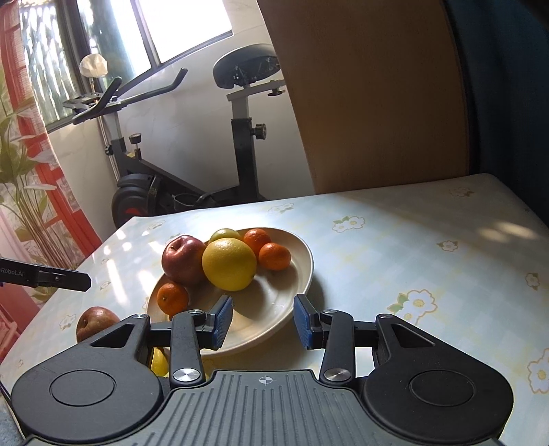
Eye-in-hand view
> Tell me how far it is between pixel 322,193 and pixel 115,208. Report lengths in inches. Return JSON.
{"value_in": 41.8}
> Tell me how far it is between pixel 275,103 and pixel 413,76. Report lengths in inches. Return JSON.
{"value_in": 29.2}
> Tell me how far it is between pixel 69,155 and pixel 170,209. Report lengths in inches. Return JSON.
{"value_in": 27.6}
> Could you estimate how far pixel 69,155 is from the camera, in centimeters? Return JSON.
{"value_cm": 101.2}
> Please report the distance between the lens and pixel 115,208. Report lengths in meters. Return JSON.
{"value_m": 1.119}
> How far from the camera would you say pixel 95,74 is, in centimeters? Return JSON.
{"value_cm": 100.9}
